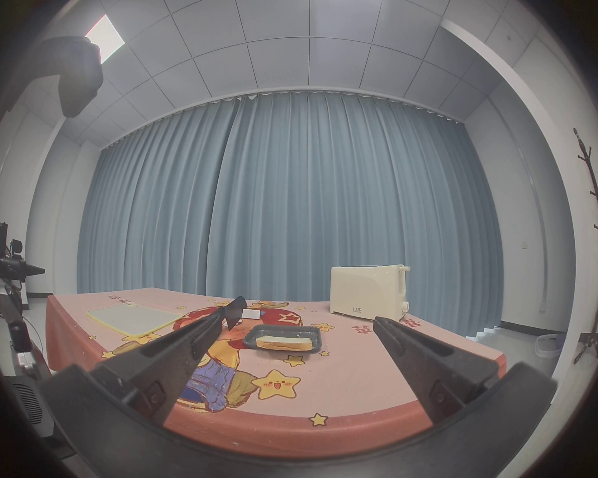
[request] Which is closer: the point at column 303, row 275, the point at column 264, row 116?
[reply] The point at column 303, row 275 is nearer the lens.
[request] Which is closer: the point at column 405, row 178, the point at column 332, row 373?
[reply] The point at column 332, row 373 is nearer the lens.
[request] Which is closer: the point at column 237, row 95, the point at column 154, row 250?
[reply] The point at column 154, row 250 is nearer the lens.
